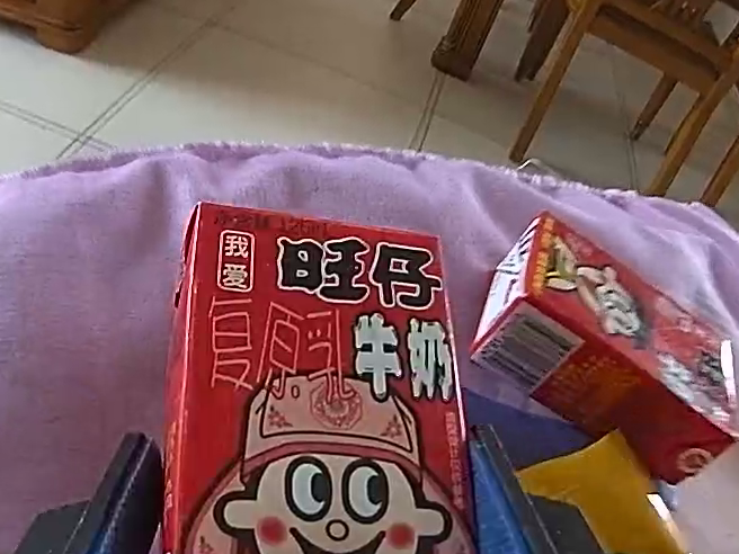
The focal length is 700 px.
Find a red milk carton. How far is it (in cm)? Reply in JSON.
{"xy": [314, 500], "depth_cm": 10.3}
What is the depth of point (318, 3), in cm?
200.2
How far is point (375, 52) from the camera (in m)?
1.886
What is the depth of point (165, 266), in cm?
20.3
